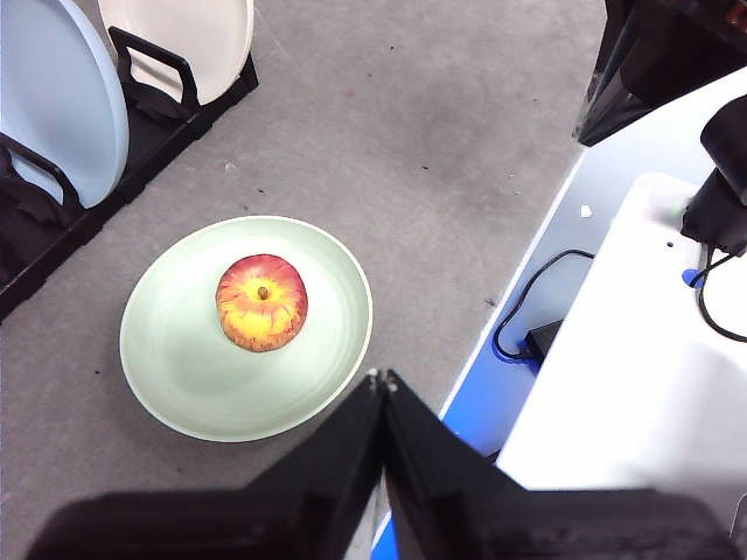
1. Looking at the picture, what's the actual width of the apple? Report lengths in cm. Answer in a sentence.
I'd estimate 6.7 cm.
2. Judging by the image, how wide do you think the plate at (x=218, y=391) is? Report lengths in cm. Tell me briefly.
20.0 cm, roughly.
3. How far would I have to move to get from the apple at (x=260, y=294) to the plate at (x=218, y=391) in a straight line? Report lengths in cm. Tell me briefly.
About 8.7 cm.
